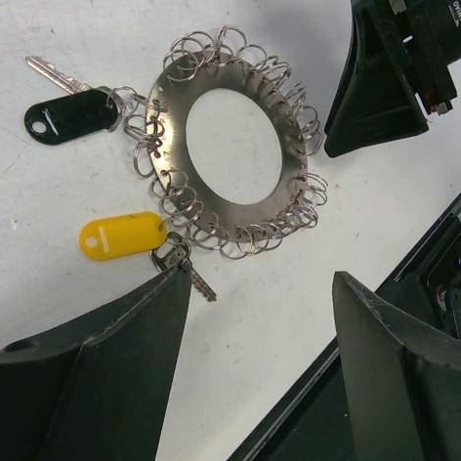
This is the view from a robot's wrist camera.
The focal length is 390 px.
Measure the width of the yellow-tagged key from the image. Report lengths in millimetres. That'd be about 21 mm.
Before I go further, how long is the yellow-tagged key, in millimetres? It's 48 mm long.
